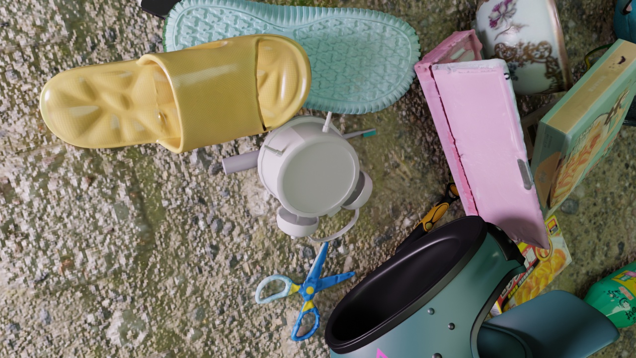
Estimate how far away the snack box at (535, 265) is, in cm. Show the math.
Edges: (564, 239), (487, 316)
True span ≈ 14.4 cm
Span in pixels = √((564 - 487)² + (316 - 239)²) = 109 px
Focal length ≈ 460 px
Distance = focal length · true span / span in pixels = 460 · 14.4 / 109 = 60.8 cm
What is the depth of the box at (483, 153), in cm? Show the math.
Edges: (456, 31), (531, 245)
True span ≈ 25.2 cm
Span in pixels = √((531 - 456)² + (245 - 31)²) = 227 px
Distance = focal length · true span / span in pixels = 460 · 25.2 / 227 = 51.1 cm
